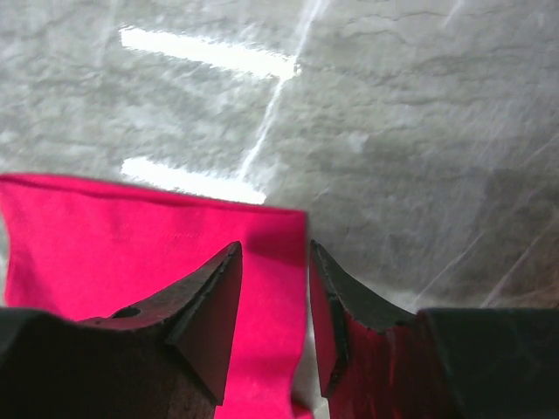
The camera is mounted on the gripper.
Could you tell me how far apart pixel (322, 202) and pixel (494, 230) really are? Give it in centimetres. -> Roughly 6.8 cm in a straight line.
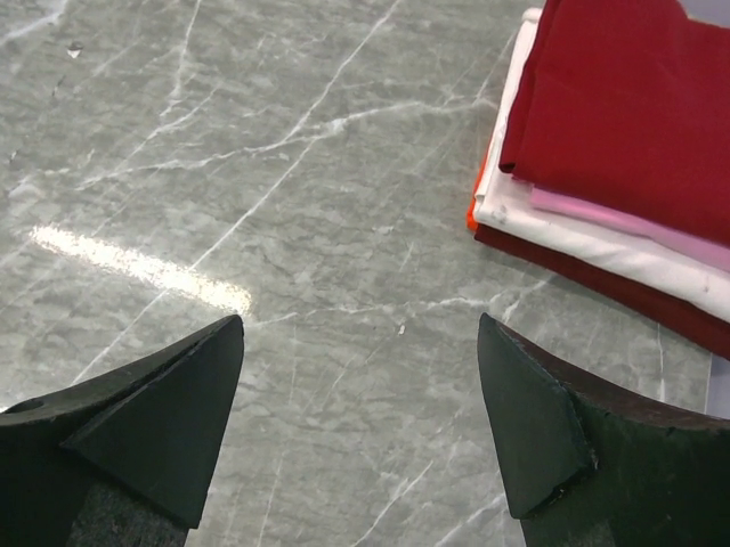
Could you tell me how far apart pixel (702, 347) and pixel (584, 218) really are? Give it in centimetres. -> Roughly 17.9 cm in a straight line.
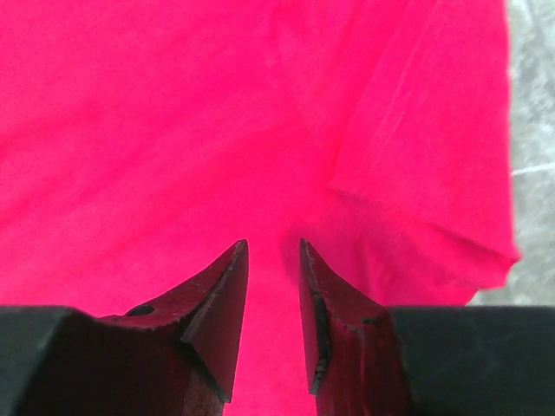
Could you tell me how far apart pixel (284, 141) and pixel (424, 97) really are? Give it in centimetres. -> Roughly 6.9 cm in a straight line.
